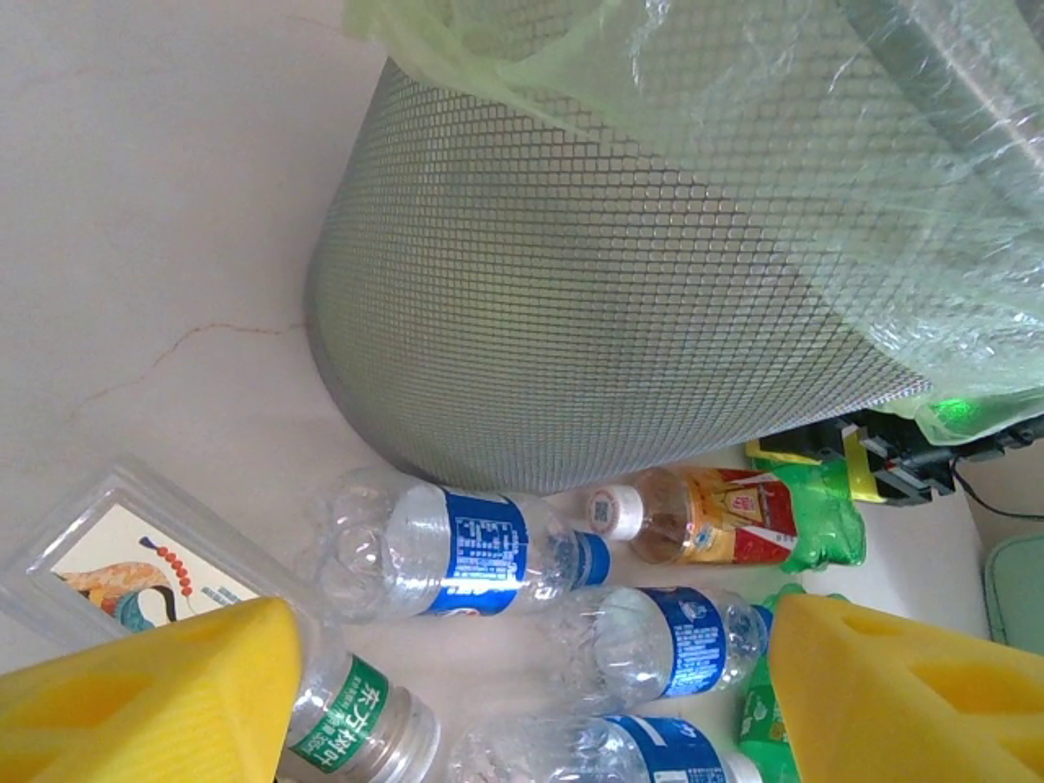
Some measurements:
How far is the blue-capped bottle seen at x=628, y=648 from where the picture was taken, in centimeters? 29.7 cm
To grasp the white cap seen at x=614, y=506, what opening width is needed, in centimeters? 3.1 cm
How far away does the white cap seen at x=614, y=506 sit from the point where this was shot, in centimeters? 34.4 cm
